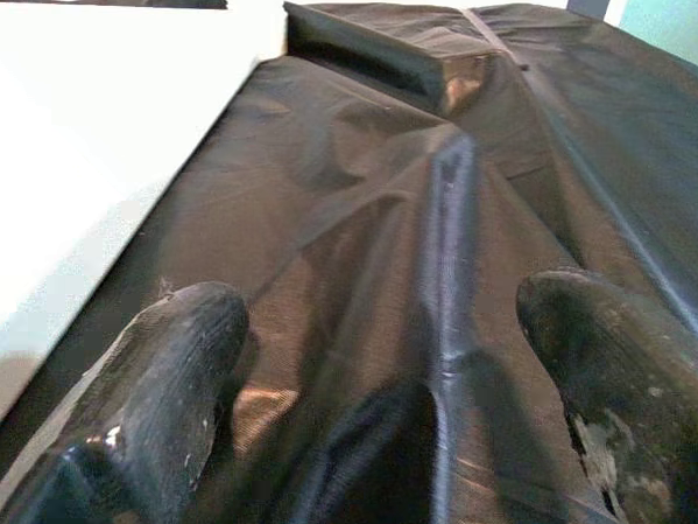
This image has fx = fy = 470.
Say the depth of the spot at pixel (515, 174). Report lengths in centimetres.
18.1 cm

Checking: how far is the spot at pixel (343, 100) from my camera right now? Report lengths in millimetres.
225 mm

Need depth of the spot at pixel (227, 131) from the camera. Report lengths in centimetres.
21.1 cm

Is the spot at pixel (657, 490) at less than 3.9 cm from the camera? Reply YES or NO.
NO

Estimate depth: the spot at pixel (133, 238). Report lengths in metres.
0.152 m

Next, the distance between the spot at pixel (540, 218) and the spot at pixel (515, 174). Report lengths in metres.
0.027 m

